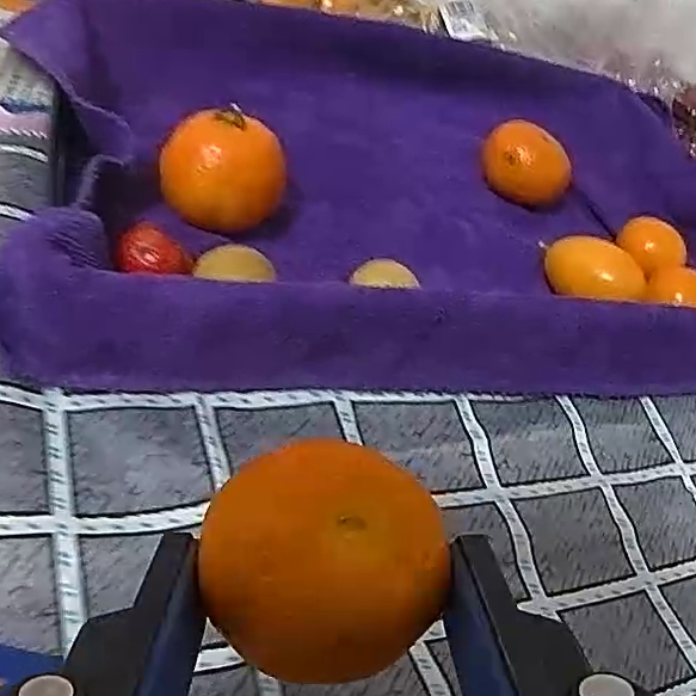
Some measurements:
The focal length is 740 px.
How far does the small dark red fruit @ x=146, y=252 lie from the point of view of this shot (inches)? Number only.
8.1
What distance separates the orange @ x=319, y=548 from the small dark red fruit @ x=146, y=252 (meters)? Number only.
0.130
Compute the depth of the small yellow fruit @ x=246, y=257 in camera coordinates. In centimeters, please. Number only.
21.0
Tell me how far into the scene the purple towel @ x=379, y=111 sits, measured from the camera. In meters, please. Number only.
0.346
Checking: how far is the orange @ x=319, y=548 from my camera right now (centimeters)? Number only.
10.2
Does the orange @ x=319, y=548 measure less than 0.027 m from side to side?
No.
